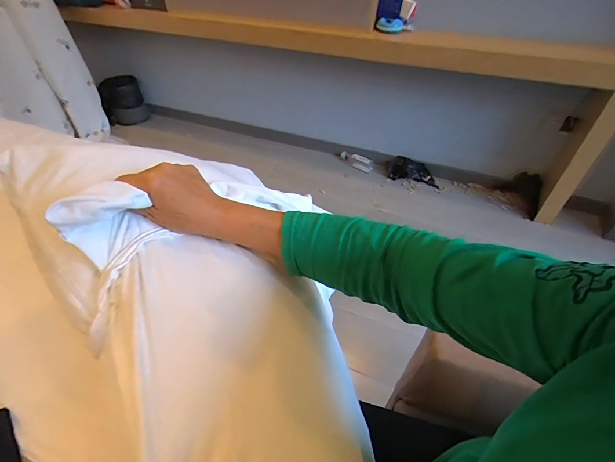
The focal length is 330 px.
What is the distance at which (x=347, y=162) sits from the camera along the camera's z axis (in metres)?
1.82

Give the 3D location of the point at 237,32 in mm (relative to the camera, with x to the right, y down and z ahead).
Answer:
(-312, -890, 1469)

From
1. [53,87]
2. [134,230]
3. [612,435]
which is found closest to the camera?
[612,435]

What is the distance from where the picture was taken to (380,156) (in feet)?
5.94

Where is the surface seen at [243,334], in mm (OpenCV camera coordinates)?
(-65, 103, 328)

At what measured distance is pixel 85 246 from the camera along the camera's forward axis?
0.34 metres

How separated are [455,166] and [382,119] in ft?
1.52

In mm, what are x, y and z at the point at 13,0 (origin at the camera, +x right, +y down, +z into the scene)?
(-1302, -1015, 1448)

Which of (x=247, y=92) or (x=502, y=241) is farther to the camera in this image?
(x=247, y=92)

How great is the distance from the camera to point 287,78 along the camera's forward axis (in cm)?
161.4

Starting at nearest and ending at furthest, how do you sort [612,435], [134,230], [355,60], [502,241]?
[612,435] < [134,230] < [355,60] < [502,241]

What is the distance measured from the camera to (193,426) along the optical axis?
27.2 centimetres

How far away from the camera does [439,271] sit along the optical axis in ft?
1.00

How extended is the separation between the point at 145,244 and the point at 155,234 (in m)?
0.02

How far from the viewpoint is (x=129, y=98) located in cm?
213.5

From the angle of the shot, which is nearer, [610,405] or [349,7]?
[610,405]

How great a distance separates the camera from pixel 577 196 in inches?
57.19

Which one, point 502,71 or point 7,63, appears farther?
point 7,63

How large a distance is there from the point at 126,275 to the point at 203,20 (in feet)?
5.30

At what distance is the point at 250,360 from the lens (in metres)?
0.32

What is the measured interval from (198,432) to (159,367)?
0.06m

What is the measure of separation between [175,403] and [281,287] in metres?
0.17

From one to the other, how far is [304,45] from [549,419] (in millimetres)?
1455
